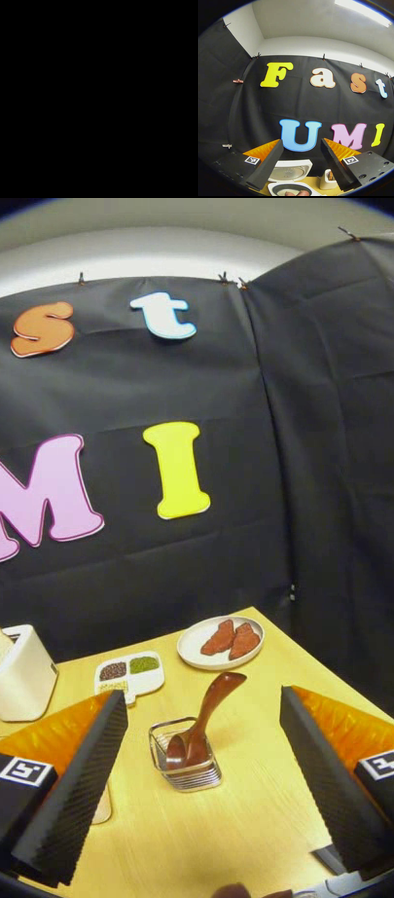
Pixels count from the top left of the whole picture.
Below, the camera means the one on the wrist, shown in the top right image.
**Where along the depth axis is the point at x=233, y=67, counting from the camera? I need it in meters.**
0.653 meters.

**Please tell me the depth of the point at x=323, y=126 as seen from the camera. I need it in meters.**
0.626 meters.

**How far into the scene is the point at x=336, y=107, counting from the camera? I need it in meters.**
0.673 meters.

**Which has the larger distance to the camera, the point at x=290, y=49 or the point at x=300, y=79?**
The point at x=290, y=49.

**What's the camera depth reading for the point at x=373, y=119? I need it in meters.**
0.582 meters.

